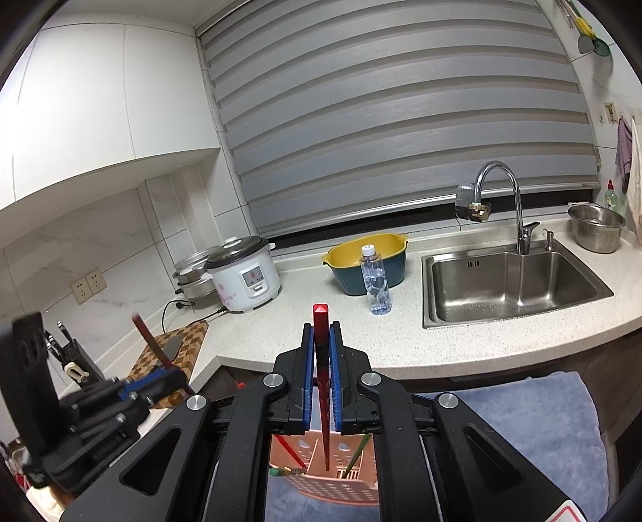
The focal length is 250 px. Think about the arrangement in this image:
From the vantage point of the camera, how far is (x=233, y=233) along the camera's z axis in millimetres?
1180

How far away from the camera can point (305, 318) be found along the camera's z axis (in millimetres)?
714

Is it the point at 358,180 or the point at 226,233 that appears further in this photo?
the point at 226,233

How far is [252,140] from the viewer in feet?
3.20

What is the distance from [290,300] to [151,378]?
0.71 metres

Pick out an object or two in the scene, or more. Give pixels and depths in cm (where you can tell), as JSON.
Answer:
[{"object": "blue-grey mat", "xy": [541, 425]}, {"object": "dark stick", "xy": [146, 337]}, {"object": "water bottle", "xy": [375, 281]}, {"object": "rice cooker", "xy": [245, 277], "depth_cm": 79.9}, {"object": "steel sink", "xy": [514, 281], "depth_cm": 70.6}, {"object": "bright red chopstick", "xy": [321, 322], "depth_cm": 11.0}]

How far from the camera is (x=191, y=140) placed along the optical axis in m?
0.83

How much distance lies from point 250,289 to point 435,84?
1.00 metres

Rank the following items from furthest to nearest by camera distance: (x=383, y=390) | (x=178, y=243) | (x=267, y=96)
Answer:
(x=178, y=243) → (x=267, y=96) → (x=383, y=390)

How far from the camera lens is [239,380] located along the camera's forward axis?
0.69m

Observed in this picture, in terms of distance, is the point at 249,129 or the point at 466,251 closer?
the point at 466,251

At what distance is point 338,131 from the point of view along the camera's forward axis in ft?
2.80

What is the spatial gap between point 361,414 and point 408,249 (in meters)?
0.91

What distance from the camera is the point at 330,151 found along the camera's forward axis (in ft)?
2.95

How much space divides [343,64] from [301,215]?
0.68 m

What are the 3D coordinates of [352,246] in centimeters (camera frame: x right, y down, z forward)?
(10.3, -8.3, 87.3)

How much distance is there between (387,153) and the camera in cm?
83.2

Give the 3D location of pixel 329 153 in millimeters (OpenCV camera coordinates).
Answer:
(27, -458, 902)
